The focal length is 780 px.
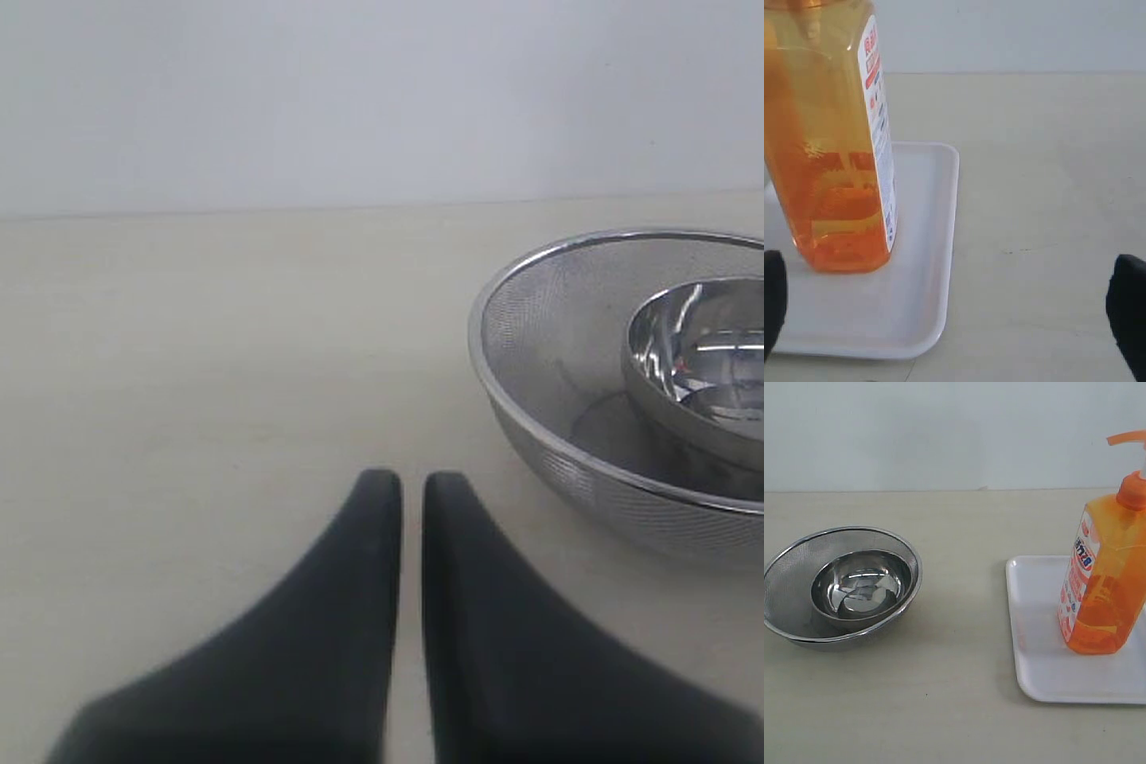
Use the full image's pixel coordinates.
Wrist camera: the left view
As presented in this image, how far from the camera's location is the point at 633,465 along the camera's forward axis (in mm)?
394

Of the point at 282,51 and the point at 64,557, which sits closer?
the point at 64,557

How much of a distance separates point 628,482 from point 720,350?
14.6cm

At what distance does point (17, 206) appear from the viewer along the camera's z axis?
0.71 meters

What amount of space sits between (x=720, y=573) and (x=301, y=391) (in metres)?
0.25

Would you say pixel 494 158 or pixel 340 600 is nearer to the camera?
pixel 340 600

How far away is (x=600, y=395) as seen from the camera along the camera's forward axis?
0.44 meters

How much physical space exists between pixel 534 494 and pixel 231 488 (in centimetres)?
15.3

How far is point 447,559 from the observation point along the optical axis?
9.0 cm

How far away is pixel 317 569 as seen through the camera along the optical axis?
8.7 centimetres

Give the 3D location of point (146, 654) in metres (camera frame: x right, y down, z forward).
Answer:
(-0.095, 0.110, 0.330)

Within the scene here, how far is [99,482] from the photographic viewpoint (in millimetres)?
417

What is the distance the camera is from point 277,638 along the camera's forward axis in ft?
0.23

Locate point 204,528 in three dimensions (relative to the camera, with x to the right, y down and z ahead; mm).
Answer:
(-84, 70, 385)

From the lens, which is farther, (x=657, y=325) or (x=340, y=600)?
(x=657, y=325)

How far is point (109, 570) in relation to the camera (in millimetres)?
368

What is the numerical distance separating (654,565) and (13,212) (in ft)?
2.06
